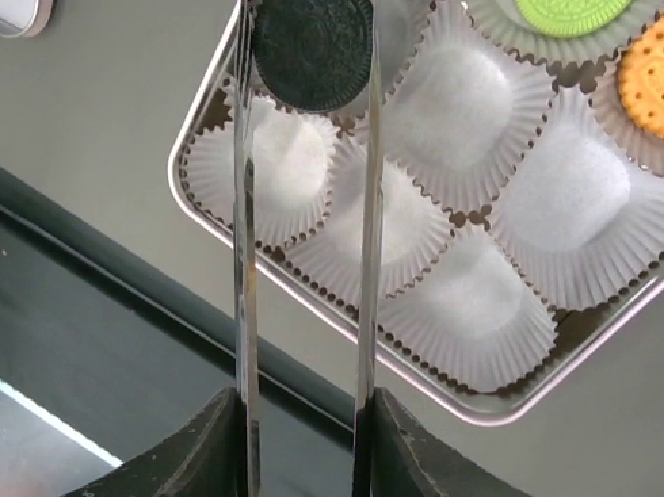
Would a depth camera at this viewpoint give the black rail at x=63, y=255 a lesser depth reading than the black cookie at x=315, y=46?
no
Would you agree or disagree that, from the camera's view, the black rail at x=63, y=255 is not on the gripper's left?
disagree
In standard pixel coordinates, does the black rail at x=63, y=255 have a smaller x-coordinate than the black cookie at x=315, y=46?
yes
